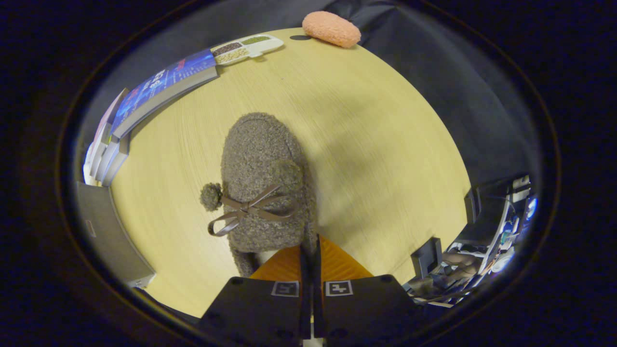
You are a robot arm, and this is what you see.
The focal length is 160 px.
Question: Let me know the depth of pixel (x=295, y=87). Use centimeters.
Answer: ~20.3 centimeters

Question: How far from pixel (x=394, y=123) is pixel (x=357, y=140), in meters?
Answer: ~0.083 meters

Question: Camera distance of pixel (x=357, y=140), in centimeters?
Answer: ~19.7 centimeters

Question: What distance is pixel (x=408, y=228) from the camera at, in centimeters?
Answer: ~17.8 centimeters

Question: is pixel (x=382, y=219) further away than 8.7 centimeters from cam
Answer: Yes

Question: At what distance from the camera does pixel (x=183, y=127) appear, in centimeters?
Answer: ~17.4 centimeters

